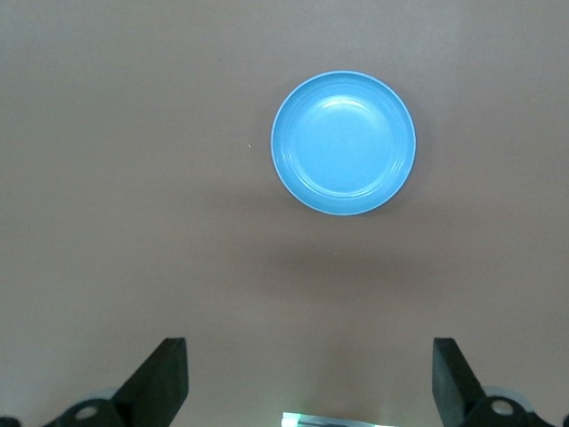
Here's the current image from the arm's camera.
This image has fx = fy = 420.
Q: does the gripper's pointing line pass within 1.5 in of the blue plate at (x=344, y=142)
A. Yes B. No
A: B. No
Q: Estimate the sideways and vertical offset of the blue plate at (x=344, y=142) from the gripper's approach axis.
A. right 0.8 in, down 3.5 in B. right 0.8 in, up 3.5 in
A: B. right 0.8 in, up 3.5 in
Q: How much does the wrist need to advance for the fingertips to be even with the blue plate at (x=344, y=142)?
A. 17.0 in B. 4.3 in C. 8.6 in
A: A. 17.0 in
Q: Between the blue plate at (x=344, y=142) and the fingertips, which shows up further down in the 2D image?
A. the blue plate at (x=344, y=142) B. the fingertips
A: B. the fingertips
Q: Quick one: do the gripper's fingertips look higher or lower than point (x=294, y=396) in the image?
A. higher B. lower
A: A. higher
